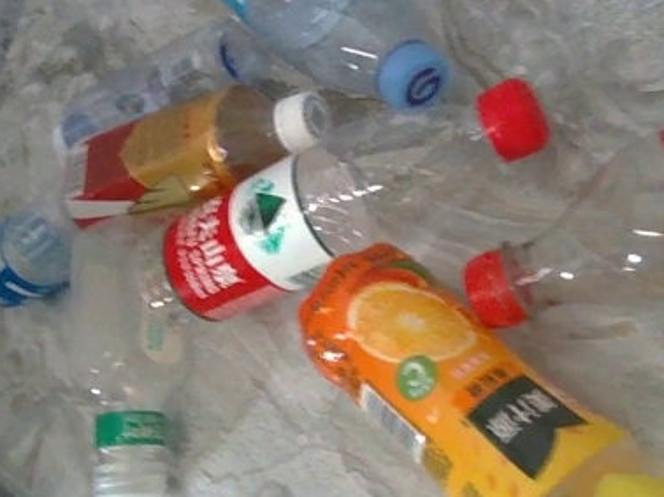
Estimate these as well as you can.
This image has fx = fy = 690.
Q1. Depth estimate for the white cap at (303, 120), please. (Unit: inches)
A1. Maybe 13.7 inches.

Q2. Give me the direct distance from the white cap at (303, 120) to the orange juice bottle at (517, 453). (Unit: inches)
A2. approx 7.6 inches

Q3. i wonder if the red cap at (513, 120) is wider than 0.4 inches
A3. Yes

